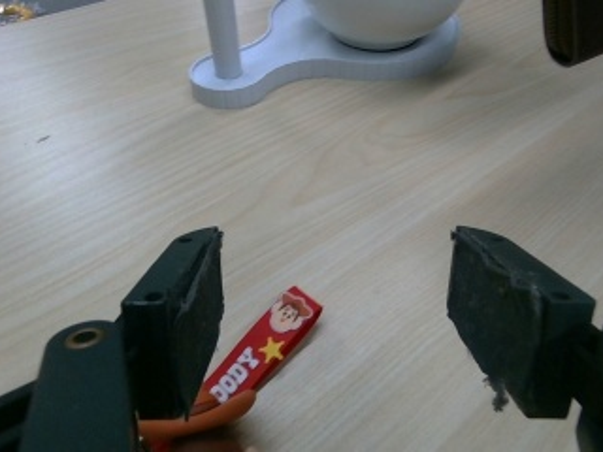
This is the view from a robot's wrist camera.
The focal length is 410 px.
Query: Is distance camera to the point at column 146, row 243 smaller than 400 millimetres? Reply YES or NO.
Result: YES
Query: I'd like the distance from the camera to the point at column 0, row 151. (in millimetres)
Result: Roughly 263 millimetres
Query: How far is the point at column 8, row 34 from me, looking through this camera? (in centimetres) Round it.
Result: Roughly 37 centimetres
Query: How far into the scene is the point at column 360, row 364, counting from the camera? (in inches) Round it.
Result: Roughly 7 inches
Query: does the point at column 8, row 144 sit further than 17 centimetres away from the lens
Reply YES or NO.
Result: YES
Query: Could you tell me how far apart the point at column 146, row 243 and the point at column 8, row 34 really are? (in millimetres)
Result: Roughly 308 millimetres
